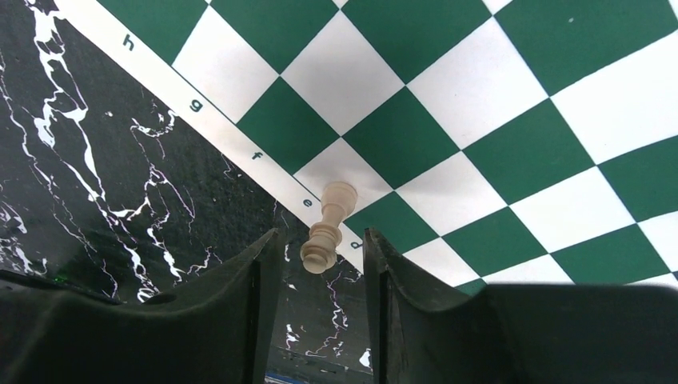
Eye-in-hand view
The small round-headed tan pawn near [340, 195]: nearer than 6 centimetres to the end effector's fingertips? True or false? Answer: True.
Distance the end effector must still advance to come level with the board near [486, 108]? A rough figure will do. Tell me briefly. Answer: 3 centimetres or so.
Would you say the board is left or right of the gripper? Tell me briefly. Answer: Right, I think.
